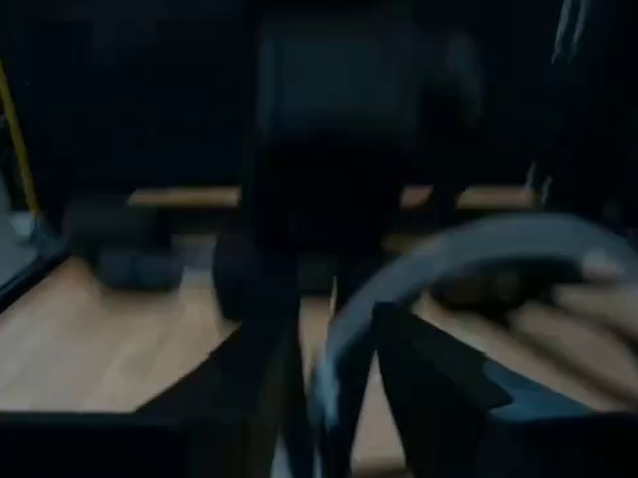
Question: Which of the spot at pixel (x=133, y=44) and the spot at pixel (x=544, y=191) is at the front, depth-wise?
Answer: spot at pixel (x=544, y=191)

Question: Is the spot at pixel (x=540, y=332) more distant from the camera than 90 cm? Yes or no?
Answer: no

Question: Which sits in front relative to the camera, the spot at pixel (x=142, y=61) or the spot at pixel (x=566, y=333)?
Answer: spot at pixel (x=566, y=333)

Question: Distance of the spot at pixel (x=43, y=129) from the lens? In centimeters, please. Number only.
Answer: 116.1

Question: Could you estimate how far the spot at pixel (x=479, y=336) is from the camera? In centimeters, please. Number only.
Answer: 44.8

